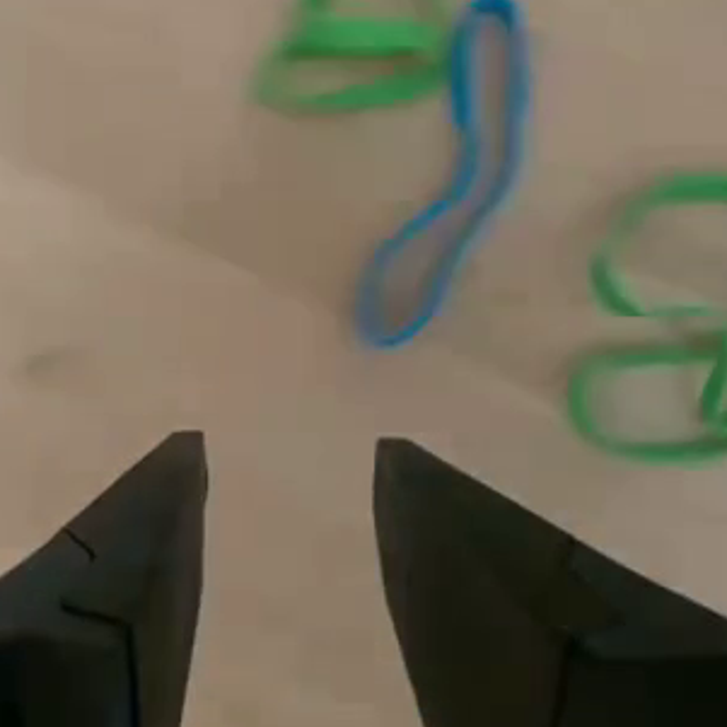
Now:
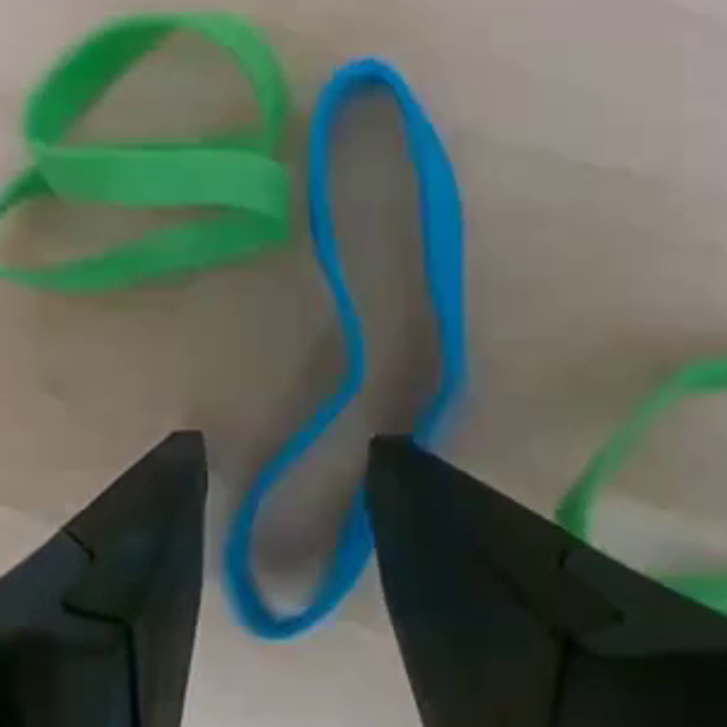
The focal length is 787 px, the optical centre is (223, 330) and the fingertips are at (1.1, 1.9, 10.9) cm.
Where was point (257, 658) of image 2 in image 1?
[366, 367]
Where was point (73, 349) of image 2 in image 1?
[303, 152]
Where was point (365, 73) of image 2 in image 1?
out of view
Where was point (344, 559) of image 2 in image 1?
[433, 299]
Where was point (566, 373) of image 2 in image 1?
[590, 183]
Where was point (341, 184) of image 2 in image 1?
[468, 64]
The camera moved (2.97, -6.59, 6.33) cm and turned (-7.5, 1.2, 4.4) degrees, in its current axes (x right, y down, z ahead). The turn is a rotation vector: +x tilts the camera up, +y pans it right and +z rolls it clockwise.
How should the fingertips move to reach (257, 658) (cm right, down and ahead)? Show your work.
Same point in image 1: (366, 367)
Lens distortion: small
Corrected for the turn = (366, 367) rotated by (7.5, -1.2, -4.4) degrees = (348, 253)
Disparity in y = 253 − 658 = -405 px
Pixels from centre = 253 − 330 = -77 px
Depth = (focal length × move down − pixels from centre × move ahead) ÷ disparity = (787 × (-6.59) − (-77) × 6.33) ÷ (-405) = (-5186.33 − (-487.41)) ÷ (-405) = -4698.92 ÷ (-405) = 11.6 cm
Right of the camera = (x − centre x) × depth ÷ focal length = (257 − 223) × 11.6 ÷ 787 = 0.5 cm
Down from the camera = (y − centre y) × depth ÷ focal length = (658 − 330) × 11.6 ÷ 787 = 4.8 cm
From the fingertips = (right, down, depth) − fingertips = (0.5, 4.8, 11.6) − (1.1, 1.9, 10.9) = (-0.6, 2.9, 0.7) cm
Would the fingertips close on that exact spot? no
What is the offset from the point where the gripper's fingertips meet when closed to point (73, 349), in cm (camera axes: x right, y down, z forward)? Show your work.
Same point in image 1: (303, 152)
Lens distortion: small
Corrected for the turn = (303, 152) rotated by (7.5, -1.2, -4.4) degrees = (271, 35)
Disparity in y = 35 − 349 = -314 px
Pixels from centre = 35 − 330 = -295 px
Depth = (focal length × move down − pixels from centre × move ahead) ÷ disparity = (787 × (-6.59) − (-295) × 6.33) ÷ (-314) = (-5186.33 − (-1867.35)) ÷ (-314) = -3318.98 ÷ (-314) = 10.6 cm
Right of the camera = (x − centre x) × depth ÷ focal length = (73 − 223) × 10.6 ÷ 787 = -2.0 cm
Down from the camera = (y − centre y) × depth ÷ focal length = (349 − 330) × 10.6 ÷ 787 = 0.3 cm
From the fingertips = (right, down, depth) − fingertips = (-2.0, 0.3, 10.6) − (1.1, 1.9, 10.9) = (-3.1, -1.6, -0.3) cm
Would the fingertips close on that exact spot? maybe
